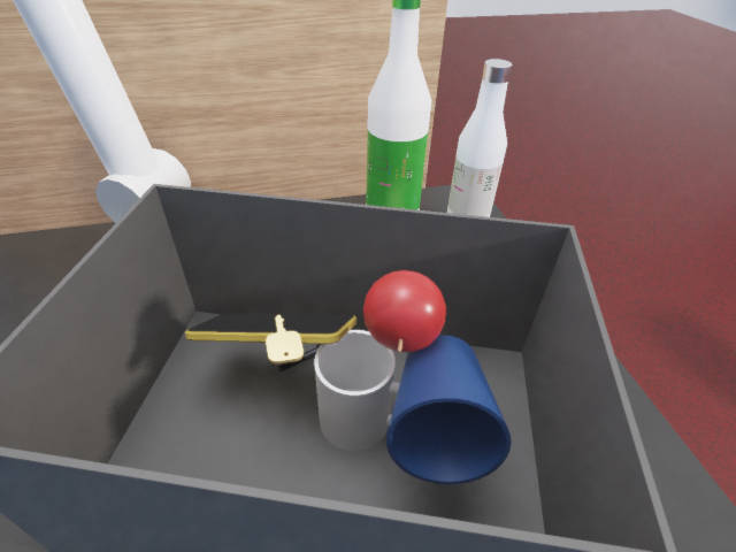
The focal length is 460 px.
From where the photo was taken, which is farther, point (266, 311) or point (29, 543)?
point (266, 311)

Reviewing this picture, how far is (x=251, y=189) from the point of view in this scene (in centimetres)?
97.1

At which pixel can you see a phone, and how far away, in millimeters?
[266, 327], 401 millimeters

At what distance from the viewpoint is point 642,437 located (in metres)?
0.437

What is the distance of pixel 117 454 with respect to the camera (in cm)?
41.0

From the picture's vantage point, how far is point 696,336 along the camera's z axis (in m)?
1.565

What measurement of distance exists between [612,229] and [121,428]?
207.4 cm

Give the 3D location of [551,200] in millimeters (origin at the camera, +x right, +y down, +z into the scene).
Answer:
(859, -353, 2174)

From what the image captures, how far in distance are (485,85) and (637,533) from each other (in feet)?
1.498

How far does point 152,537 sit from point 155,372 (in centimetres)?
20.4

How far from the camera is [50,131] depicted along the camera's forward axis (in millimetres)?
807

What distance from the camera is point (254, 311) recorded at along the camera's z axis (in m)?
0.525

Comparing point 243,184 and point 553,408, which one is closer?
point 553,408

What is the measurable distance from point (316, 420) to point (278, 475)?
6.0 centimetres

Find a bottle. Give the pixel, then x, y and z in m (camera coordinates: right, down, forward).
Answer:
[482,146], at (0.138, -0.156, 0.561)

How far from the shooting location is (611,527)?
0.264 m

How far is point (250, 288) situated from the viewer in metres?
0.501

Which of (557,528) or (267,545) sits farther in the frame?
(557,528)

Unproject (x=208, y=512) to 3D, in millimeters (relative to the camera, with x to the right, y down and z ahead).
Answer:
(-85, 125, 246)

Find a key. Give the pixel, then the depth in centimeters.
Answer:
[283,345], 36.2 centimeters
